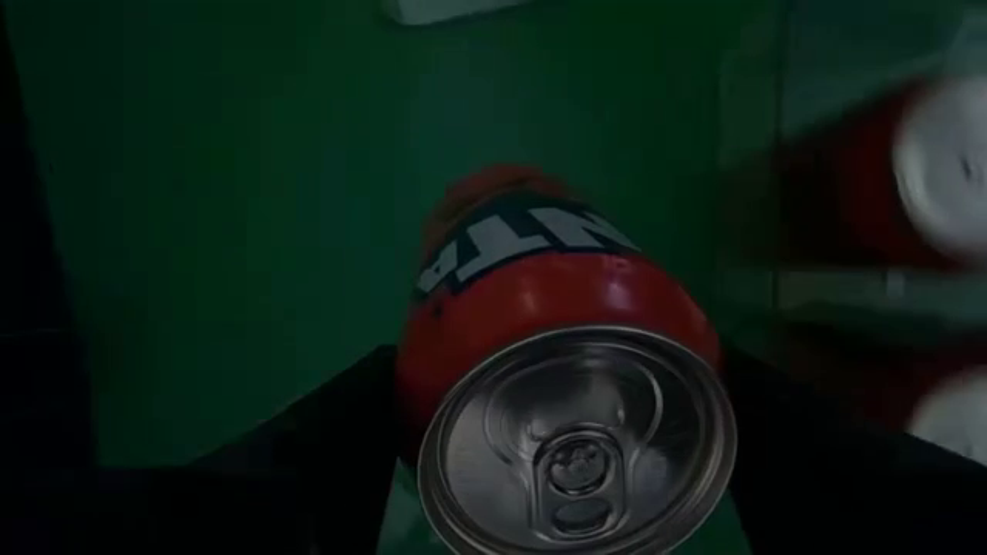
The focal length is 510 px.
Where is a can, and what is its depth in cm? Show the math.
Position in the image: (571, 449)
Endpoints: (398, 359), (717, 359)
Apparent span = 717 − 398 = 319 px
True span ≈ 5.5 cm
Depth = focal length × true span / apparent span = 510 × 5.5 / 319 = 8.8 cm
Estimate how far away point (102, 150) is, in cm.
30.2
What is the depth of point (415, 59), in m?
0.288
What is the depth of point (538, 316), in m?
0.080
